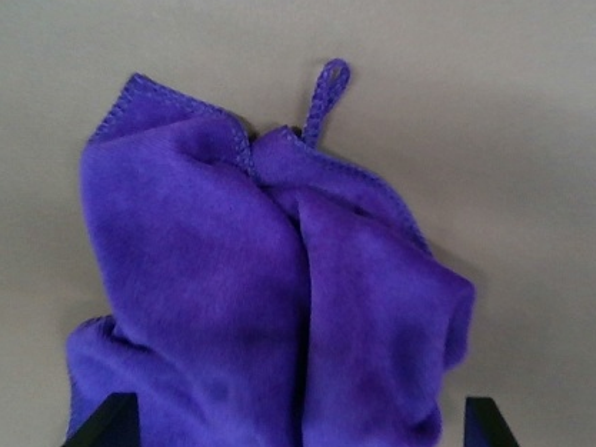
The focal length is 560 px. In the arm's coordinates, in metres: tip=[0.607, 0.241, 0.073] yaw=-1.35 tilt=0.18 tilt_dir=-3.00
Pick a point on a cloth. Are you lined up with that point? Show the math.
Cloth: pixel (285, 333)
Spot straight below the gripper: (315, 330)
Gap right in the picture ≈ -0.012 m
Gap up in the picture ≈ -0.001 m
Picture right, in the arm's axes = (cos(yaw), sin(yaw)) = (cos(-1.35), sin(-1.35)) = (0.219, -0.976)
Picture up, in the arm's axes = (-sin(yaw), cos(yaw)) = (0.976, 0.219)
Move = gap right × picture right + gap up × picture up = -0.012 × (0.219, -0.976) + (-0.001) × (0.976, 0.219) = (-0.004, 0.011) m
Target = tip + move = (0.607, 0.241) + (-0.004, 0.011) = (0.603, 0.252) m
Distance to move = √((-0.004)² + 0.011²) = 0.012 m
Lined up (within 0.02 m)? 0.012 < 0.02, so yes
